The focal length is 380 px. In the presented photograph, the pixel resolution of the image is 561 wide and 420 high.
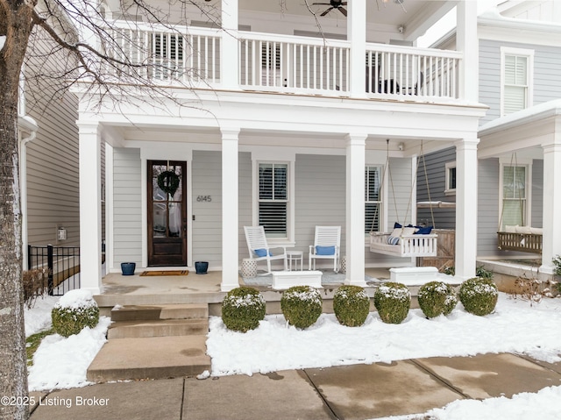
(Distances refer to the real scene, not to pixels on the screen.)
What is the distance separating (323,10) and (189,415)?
317 inches

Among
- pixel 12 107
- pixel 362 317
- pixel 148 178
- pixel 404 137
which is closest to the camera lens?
pixel 12 107

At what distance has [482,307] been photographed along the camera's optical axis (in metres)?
5.85

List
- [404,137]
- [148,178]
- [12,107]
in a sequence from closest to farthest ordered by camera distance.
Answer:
[12,107] → [404,137] → [148,178]

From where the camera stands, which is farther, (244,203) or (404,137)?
(244,203)

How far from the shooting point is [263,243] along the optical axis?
7.53 metres

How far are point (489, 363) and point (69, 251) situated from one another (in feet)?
28.7

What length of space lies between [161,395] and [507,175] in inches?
372

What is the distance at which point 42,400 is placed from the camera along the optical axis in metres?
3.34

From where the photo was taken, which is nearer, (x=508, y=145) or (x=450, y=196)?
(x=508, y=145)

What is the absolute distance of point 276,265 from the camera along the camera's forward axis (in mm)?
8266

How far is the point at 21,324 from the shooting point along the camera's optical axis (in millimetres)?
2207

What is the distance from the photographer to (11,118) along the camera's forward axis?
2.18m

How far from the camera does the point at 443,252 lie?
8578 millimetres

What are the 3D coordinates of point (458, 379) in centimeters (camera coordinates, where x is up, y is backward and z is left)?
(-170, -381, -179)

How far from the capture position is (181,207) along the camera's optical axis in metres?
7.91

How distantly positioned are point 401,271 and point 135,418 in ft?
15.6

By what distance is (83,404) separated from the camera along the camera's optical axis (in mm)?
3291

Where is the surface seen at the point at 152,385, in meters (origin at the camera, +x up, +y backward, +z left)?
(-1.70, -3.68, 1.24)

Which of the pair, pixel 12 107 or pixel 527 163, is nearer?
pixel 12 107

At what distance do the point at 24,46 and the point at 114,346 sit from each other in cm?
343

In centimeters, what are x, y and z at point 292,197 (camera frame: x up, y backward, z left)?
(27, -820, -26)

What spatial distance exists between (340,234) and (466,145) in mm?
3060
